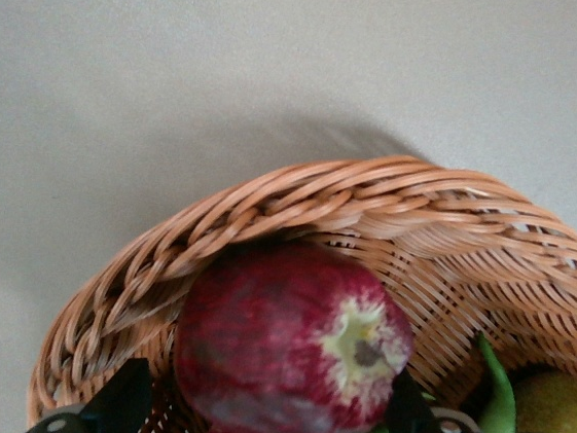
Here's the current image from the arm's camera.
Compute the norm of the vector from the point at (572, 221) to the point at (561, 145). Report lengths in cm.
That's roughly 4.2 centimeters.
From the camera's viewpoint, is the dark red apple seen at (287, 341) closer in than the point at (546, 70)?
Yes.
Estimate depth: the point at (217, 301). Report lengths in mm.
I'd say 123 millimeters.
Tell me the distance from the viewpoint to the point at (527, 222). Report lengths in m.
Depth: 0.132 meters.
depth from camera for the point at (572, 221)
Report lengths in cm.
Roughly 20.4 centimeters from the viewpoint.
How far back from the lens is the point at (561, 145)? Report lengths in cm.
It's roughly 19.2 centimeters from the lens.
